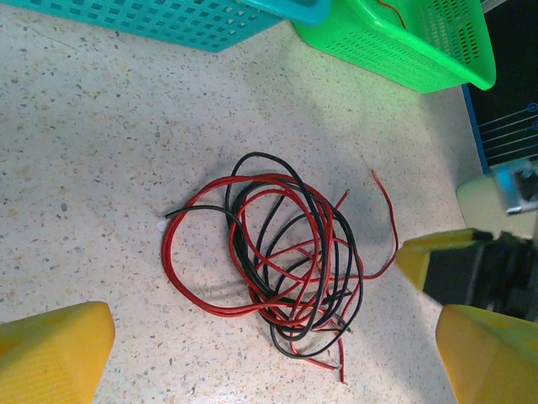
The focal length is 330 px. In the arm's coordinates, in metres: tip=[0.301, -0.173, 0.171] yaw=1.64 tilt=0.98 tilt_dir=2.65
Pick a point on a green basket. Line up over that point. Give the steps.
Green basket: pixel (449, 61)
Spot straight below the gripper: (125, 311)
Gap right in the image ≈ 0.295 m
Gap up in the image ≈ 0.278 m
Image right, in the arm's axes = (cos(yaw), sin(yaw)) = (cos(1.64), sin(1.64)) = (-0.069, 0.998)
Image up, in the arm's axes = (-sin(yaw), cos(yaw)) = (-0.998, -0.069)
Move = gap right × image right + gap up × image up = 0.295 × (-0.069, 0.998) + 0.278 × (-0.998, -0.069) = (-0.298, 0.275) m
New position = tip + move = (0.301, -0.173) + (-0.298, 0.275) = (0.003, 0.102) m
Distance to move = √((-0.298)² + 0.275²) = 0.405 m
Lined up before moving (within 0.02 m)? 0.405 ≥ 0.02, so no
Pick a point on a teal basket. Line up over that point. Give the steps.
Teal basket: pixel (212, 25)
Spot straight below the gripper: (125, 311)
Gap right in the image ≈ 0.020 m
Gap up in the image ≈ 0.205 m
Image right, in the arm's axes = (cos(yaw), sin(yaw)) = (cos(1.64), sin(1.64)) = (-0.069, 0.998)
Image up, in the arm's axes = (-sin(yaw), cos(yaw)) = (-0.998, -0.069)
Move = gap right × image right + gap up × image up = 0.020 × (-0.069, 0.998) + 0.205 × (-0.998, -0.069) = (-0.206, 0.006) m
New position = tip + move = (0.301, -0.173) + (-0.206, 0.006) = (0.095, -0.167) m
Distance to move = √((-0.206)² + 0.006²) = 0.206 m
Lined up before moving (within 0.02 m)? 0.206 ≥ 0.02, so no
